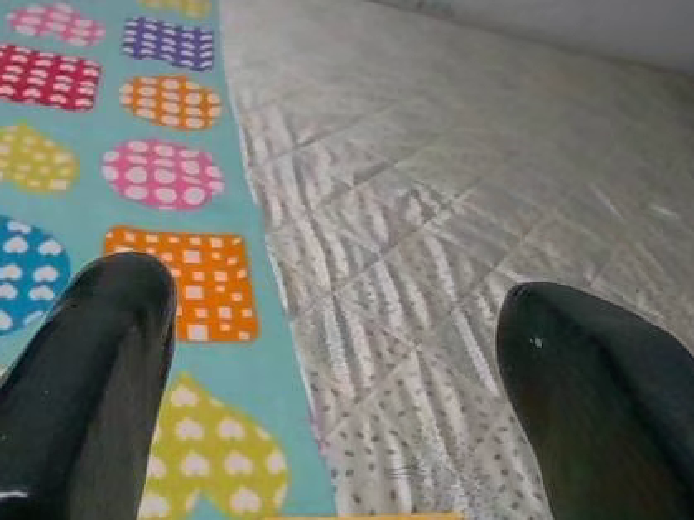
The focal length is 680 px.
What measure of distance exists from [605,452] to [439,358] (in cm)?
53.5

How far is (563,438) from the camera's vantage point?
0.285 ft

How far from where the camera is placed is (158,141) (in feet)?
2.35

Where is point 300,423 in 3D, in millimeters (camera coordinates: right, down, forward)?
(-34, 120, 495)

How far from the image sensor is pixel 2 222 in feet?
1.80

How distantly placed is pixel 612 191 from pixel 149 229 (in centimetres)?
68.8

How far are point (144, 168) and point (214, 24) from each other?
418 millimetres

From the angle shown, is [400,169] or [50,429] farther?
[400,169]

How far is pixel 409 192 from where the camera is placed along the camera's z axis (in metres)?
0.81

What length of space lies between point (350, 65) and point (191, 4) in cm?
26.3

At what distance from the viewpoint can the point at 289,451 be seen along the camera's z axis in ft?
1.55

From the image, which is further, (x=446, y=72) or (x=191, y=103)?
(x=446, y=72)

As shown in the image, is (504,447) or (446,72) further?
(446,72)

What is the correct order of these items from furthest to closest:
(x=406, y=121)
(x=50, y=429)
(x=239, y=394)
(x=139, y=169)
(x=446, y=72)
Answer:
(x=446, y=72) > (x=406, y=121) > (x=139, y=169) > (x=239, y=394) > (x=50, y=429)

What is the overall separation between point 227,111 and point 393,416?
0.45 m

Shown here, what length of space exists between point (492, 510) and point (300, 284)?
9.80 inches

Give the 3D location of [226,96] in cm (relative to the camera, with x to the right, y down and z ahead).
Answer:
(-15.3, -20.5, 84.3)

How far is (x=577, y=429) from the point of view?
83mm

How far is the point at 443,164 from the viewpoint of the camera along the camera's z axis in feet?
2.93

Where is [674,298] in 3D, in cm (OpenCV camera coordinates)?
(38.2, 4.6, 81.8)

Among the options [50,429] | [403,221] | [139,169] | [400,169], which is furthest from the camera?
[400,169]

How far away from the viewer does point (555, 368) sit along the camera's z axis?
8.9 cm

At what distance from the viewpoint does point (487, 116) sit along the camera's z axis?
41.96 inches
